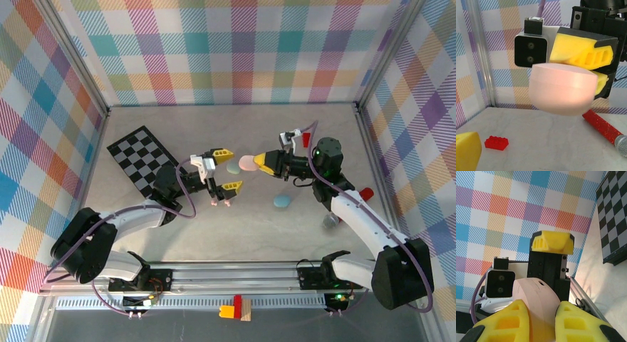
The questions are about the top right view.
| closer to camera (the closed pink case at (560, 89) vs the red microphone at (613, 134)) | closed pink case |
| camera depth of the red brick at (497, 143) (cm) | 50.6 |
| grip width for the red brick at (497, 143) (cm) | 3.6 |
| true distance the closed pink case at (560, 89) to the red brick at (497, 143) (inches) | 18.7 |
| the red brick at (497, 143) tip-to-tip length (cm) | 7.0 |
